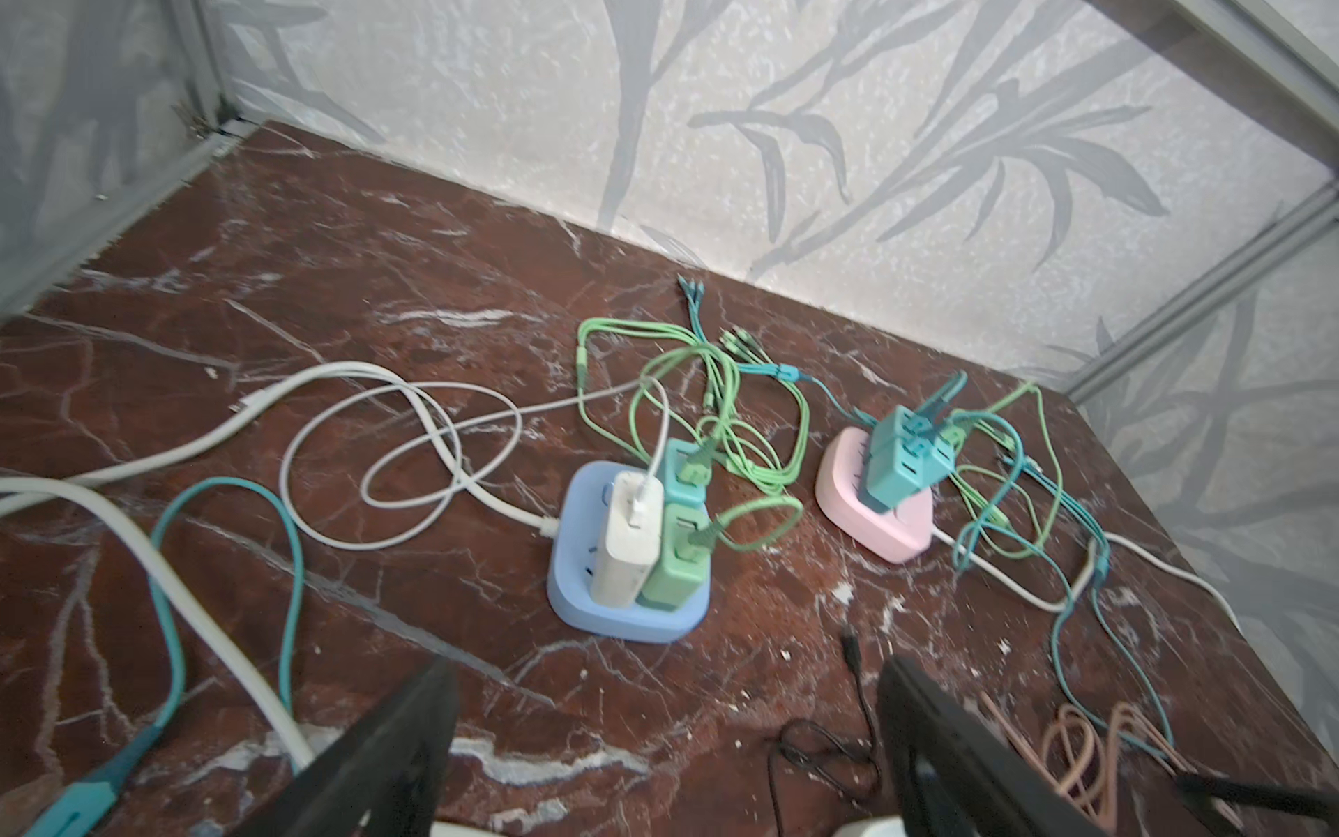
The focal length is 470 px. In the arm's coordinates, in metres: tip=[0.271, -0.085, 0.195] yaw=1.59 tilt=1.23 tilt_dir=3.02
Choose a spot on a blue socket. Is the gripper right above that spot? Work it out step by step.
Blue socket: pixel (623, 618)
Going straight down, the gripper lands at: (514, 798)
Offset right in the image ≈ 0.039 m
Offset up in the image ≈ 0.073 m
Image right, in the arm's axes = (cos(yaw), sin(yaw)) = (cos(1.59), sin(1.59)) = (-0.019, 1.000)
Image up, in the arm's axes = (-sin(yaw), cos(yaw)) = (-1.000, -0.019)
Move = offset right × image right + offset up × image up = 0.039 × (-0.019, 1.000) + 0.073 × (-1.000, -0.019) = (-0.074, 0.038) m
New position = tip + move = (0.271, -0.085) + (-0.074, 0.038) = (0.197, -0.047) m
Distance to move = √((-0.074)² + 0.038²) = 0.083 m
Lined up (within 0.02 m)? 0.083 ≥ 0.02, so no
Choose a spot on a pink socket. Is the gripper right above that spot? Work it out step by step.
Pink socket: pixel (881, 518)
Going straight down, the gripper lands at: (514, 798)
Offset right in the image ≈ 0.253 m
Offset up in the image ≈ 0.175 m
Image right, in the arm's axes = (cos(yaw), sin(yaw)) = (cos(1.59), sin(1.59)) = (-0.019, 1.000)
Image up, in the arm's axes = (-sin(yaw), cos(yaw)) = (-1.000, -0.019)
Move = offset right × image right + offset up × image up = 0.253 × (-0.019, 1.000) + 0.175 × (-1.000, -0.019) = (-0.180, 0.250) m
New position = tip + move = (0.271, -0.085) + (-0.180, 0.250) = (0.091, 0.165) m
Distance to move = √((-0.180)² + 0.250²) = 0.308 m
Lined up (within 0.02 m)? 0.308 ≥ 0.02, so no
